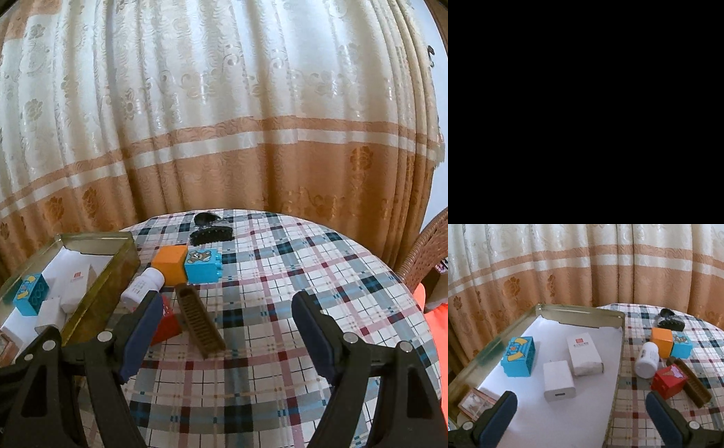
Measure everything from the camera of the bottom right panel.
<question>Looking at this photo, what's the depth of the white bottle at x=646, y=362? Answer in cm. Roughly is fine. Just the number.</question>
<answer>20</answer>
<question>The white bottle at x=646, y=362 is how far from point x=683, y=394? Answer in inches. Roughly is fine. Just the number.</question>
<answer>3</answer>
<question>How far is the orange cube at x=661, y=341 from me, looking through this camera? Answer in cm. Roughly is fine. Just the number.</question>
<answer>23</answer>
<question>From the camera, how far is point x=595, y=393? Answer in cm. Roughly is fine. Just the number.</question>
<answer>19</answer>
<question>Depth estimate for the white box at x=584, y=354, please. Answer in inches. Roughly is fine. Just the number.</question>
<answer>9</answer>
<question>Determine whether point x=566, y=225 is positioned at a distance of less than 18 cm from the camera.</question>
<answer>No.</answer>
